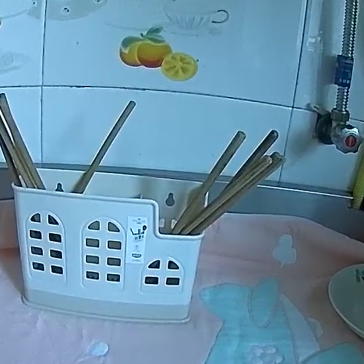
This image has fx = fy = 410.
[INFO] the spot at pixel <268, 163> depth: 32.5 centimetres
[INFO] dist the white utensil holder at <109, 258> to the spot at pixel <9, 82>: 28.6 centimetres
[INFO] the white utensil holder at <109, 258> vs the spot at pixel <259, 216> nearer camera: The white utensil holder at <109, 258>
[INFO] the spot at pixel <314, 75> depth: 51.7 centimetres
